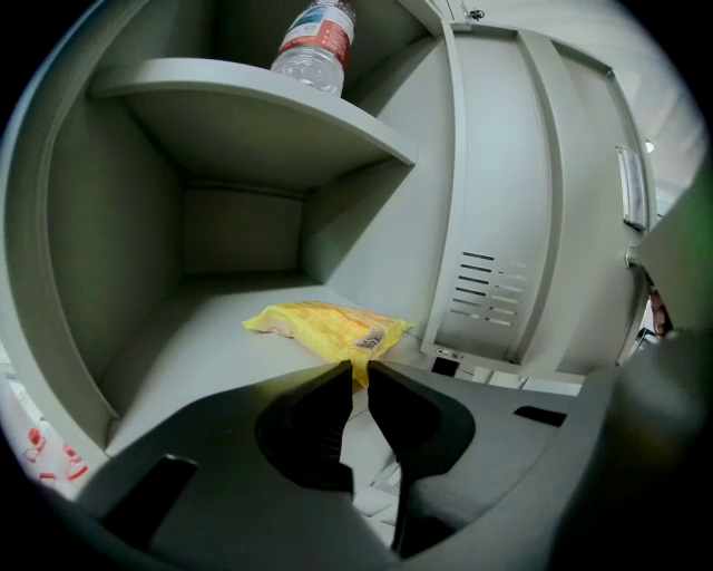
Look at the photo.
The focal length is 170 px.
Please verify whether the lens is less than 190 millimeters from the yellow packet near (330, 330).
Yes.
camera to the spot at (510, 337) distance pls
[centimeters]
Around 12.0 centimeters.
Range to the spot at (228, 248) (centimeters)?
I'd say 35.5 centimeters.
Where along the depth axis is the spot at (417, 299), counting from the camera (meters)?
About 0.180 meters from the camera.
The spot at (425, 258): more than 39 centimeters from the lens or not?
No.
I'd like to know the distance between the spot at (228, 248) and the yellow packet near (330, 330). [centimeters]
I get 39.0 centimeters.
